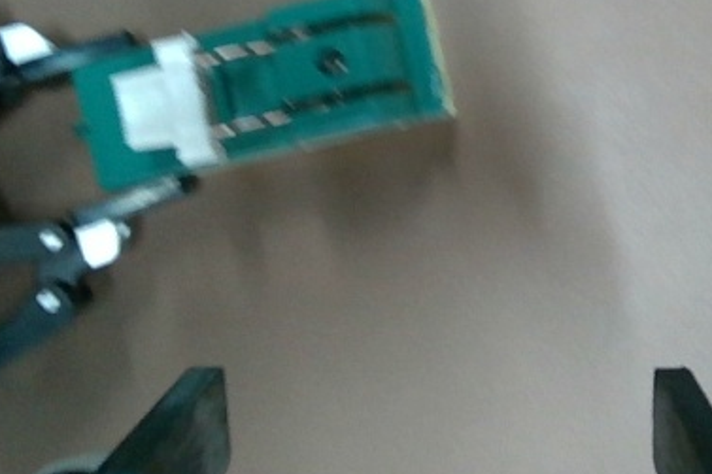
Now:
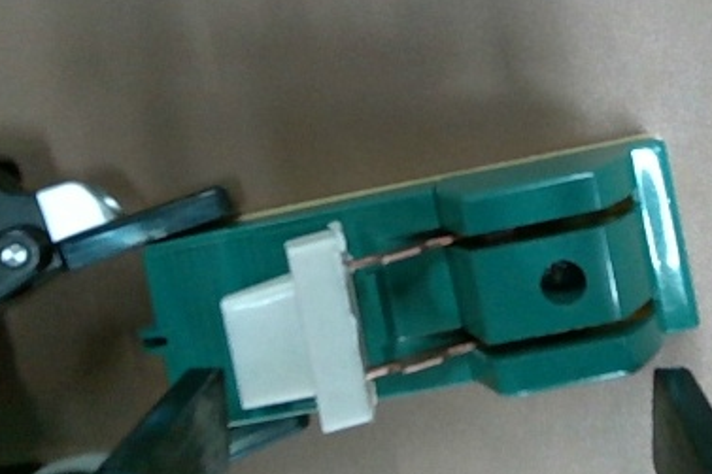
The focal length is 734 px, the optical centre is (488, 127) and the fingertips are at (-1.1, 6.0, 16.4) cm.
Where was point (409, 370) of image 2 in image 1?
[243, 131]
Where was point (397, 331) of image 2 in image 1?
[237, 110]
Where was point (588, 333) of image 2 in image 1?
[348, 95]
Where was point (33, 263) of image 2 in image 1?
out of view
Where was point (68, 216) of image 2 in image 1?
[21, 47]
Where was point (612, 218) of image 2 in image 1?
[369, 24]
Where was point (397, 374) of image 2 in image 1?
[237, 135]
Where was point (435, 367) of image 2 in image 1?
[261, 130]
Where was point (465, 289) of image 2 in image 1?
[276, 77]
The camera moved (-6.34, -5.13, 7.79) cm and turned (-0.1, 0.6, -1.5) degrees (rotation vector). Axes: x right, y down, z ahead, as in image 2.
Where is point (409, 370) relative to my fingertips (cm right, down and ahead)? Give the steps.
Match in image 1: (243, 131)
Lens distortion: small
Without the rotation = (243, 131) rotated by (0.1, -0.6, 1.5) degrees = (234, 123)
Shift in y = 123 - 370 = -247 px
Pixels from centre = 123 - 127 = -4 px
Depth = (focal length × move down - pixels from centre × move ahead) / shift = (734 × (-5.13) - (-4) × 7.79) / (-247) = (-3765.42 - (-31.16)) / (-247) = -3734.26 / (-247) = 15.1 cm
Right of the camera = (x - centre x) × depth / focal length = (409 - 488) × 15.1 / 734 = -1.6 cm
Down from the camera = (y - centre y) × depth / focal length = (370 - 127) × 15.1 / 734 = 5.0 cm
From the fingertips = (right, down, depth) - fingertips = (-1.6, 5.0, 15.1) - (-1.1, 6.0, 16.4) = (-0.5, -1.0, -1.3) cm
Is that point where the fingertips would close? maybe
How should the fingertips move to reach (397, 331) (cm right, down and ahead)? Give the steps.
Match in image 1: (237, 110)
Lens distortion: small
Without the rotation = (237, 110) rotated by (0.1, -0.6, 1.5) degrees = (229, 102)
Shift in y = 102 - 331 = -229 px
Pixels from centre = 102 - 127 = -25 px
Depth = (focal length × move down - pixels from centre × move ahead) / shift = (734 × (-5.13) - (-25) × 7.79) / (-229) = (-3765.42 - (-194.75)) / (-229) = -3570.67 / (-229) = 15.6 cm
Right of the camera = (x - centre x) × depth / focal length = (397 - 488) × 15.6 / 734 = -1.9 cm
Down from the camera = (y - centre y) × depth / focal length = (331 - 127) × 15.6 / 734 = 4.3 cm
From the fingertips = (right, down, depth) - fingertips = (-1.9, 4.3, 15.6) - (-1.1, 6.0, 16.4) = (-0.8, -1.7, -0.8) cm
Is that point where the fingertips would close? maybe
